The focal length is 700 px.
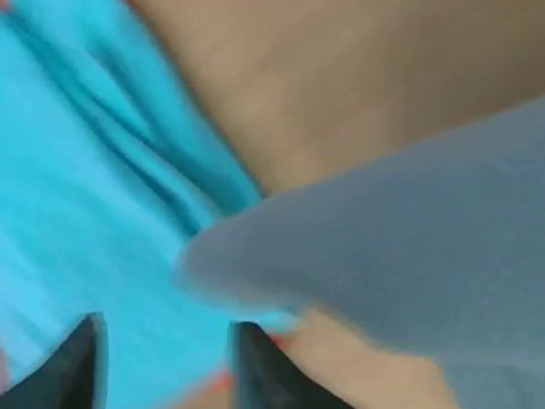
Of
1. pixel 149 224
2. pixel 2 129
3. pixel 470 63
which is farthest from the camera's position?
pixel 2 129

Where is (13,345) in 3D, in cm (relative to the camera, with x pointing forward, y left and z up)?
(37.7, 14.5, -7.9)

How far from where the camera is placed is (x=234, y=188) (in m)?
0.29

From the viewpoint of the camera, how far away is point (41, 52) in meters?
0.31

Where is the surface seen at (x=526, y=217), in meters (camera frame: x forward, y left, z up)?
(0.191, -0.065, -0.004)

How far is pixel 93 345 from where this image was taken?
126 millimetres

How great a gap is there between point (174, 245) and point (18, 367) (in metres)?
0.16

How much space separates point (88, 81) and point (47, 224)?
0.07 meters

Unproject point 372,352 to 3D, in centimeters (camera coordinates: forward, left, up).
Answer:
(29.2, -4.1, -6.1)

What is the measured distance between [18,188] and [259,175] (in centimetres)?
11.6

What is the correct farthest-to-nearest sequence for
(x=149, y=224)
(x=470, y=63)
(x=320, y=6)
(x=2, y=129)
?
(x=2, y=129), (x=149, y=224), (x=320, y=6), (x=470, y=63)

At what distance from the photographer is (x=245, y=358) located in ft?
0.41

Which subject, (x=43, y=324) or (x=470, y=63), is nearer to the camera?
(x=470, y=63)

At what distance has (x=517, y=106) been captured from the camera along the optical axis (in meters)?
0.23

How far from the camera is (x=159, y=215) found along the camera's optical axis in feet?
0.91

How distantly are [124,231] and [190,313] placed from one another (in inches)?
1.75

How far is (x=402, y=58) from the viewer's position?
0.815ft

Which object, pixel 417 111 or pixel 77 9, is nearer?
pixel 417 111

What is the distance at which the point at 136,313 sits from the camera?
29.1cm

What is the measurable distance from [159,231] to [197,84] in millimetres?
67

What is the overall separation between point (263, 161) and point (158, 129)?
4.6cm

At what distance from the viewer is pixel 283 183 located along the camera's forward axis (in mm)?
292

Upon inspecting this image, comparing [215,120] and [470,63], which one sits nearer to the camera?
[470,63]
